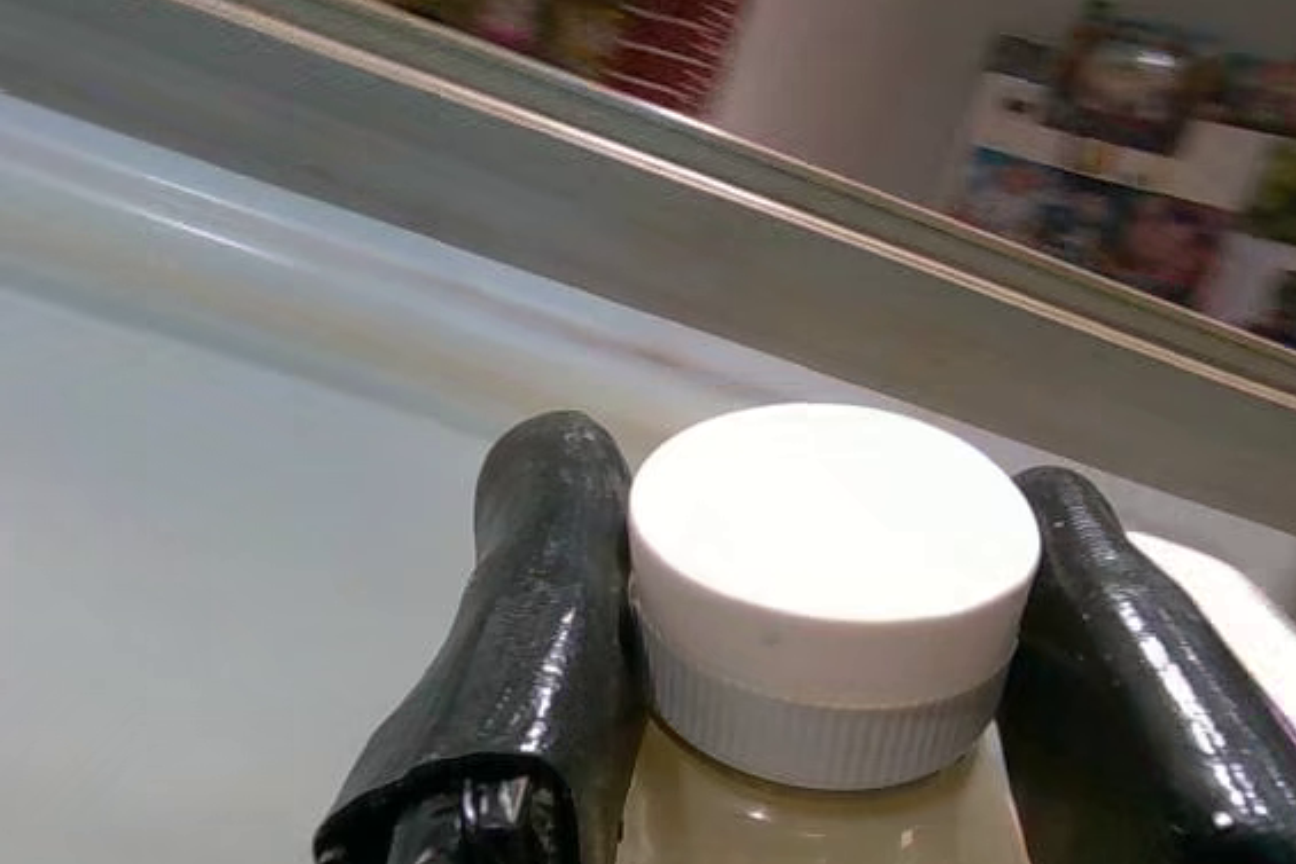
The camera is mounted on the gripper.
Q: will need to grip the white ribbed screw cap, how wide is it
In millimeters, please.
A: Approx. 31 millimeters.
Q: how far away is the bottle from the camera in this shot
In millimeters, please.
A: Approx. 78 millimeters.
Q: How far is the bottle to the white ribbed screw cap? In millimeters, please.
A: Approx. 27 millimeters.
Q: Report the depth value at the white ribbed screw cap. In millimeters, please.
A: Approx. 70 millimeters.
